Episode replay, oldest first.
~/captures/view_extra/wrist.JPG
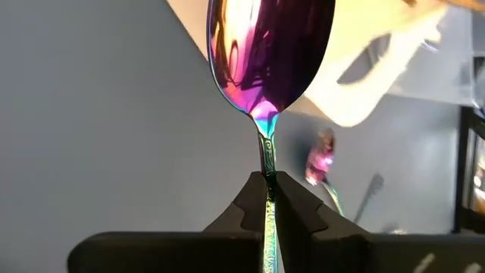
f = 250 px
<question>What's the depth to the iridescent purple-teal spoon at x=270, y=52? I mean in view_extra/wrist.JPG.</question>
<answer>Close to 8.8 centimeters.</answer>
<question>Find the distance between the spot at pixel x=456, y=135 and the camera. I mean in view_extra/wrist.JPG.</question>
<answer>It's roughly 44.1 centimeters from the lens.</answer>
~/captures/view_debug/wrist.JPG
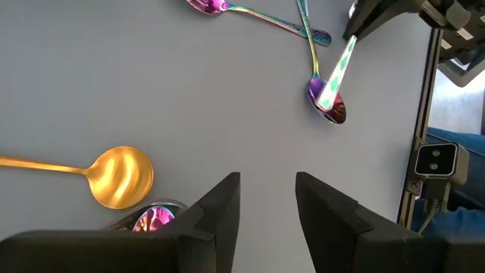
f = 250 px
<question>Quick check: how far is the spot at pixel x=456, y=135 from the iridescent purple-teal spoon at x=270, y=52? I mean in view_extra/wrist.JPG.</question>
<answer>Estimated: 51.7 centimeters.</answer>
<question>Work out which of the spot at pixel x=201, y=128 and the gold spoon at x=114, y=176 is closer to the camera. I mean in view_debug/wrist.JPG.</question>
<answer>It's the gold spoon at x=114, y=176.</answer>
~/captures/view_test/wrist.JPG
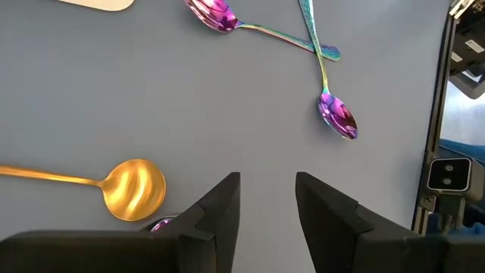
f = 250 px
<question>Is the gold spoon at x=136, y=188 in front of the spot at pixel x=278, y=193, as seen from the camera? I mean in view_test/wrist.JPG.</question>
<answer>Yes</answer>
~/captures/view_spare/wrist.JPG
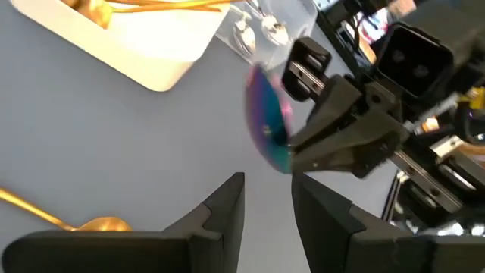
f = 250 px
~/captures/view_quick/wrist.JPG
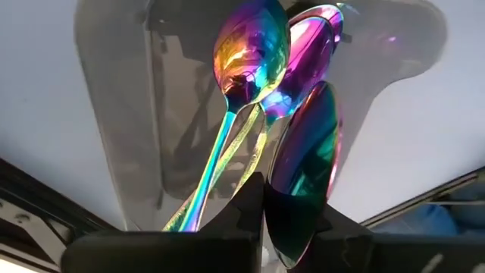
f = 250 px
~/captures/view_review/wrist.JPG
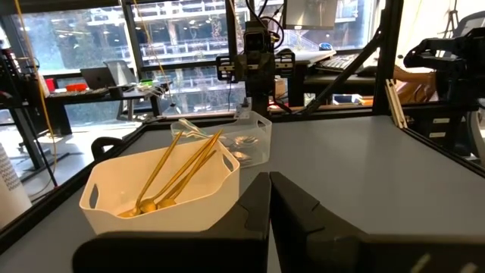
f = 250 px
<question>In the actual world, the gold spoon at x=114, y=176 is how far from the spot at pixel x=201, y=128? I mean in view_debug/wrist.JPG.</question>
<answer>Estimated: 8.6 centimeters.</answer>
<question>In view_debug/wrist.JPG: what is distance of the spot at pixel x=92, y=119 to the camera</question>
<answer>Around 20.3 centimeters.</answer>
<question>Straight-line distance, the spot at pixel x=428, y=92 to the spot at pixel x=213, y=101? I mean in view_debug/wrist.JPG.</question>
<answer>roughly 34.0 centimeters</answer>
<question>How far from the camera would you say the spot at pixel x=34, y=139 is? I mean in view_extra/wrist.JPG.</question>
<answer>The depth is 10.9 centimeters.</answer>
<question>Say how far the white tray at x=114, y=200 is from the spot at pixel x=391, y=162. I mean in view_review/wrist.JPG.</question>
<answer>Just about 49.9 centimeters.</answer>
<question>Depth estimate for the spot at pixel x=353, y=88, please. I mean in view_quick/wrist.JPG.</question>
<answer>Looks like 20.1 centimeters.</answer>
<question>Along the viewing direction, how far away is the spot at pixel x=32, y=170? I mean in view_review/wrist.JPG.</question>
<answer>I'd say 247.0 centimeters.</answer>
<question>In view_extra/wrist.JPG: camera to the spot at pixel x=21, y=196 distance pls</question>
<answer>Looks like 11.0 centimeters.</answer>
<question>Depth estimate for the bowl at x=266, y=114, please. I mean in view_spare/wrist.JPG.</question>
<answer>Somewhere near 12.4 centimeters.</answer>
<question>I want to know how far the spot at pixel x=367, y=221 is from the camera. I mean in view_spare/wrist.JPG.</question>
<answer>Roughly 6.4 centimeters.</answer>
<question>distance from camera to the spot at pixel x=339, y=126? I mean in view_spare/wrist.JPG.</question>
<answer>The camera is 18.4 centimeters from the spot at pixel x=339, y=126.</answer>
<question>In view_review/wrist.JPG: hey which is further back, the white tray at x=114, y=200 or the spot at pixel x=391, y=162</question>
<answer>The farther one is the spot at pixel x=391, y=162.</answer>
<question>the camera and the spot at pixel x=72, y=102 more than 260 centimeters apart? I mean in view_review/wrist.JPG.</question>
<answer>No</answer>
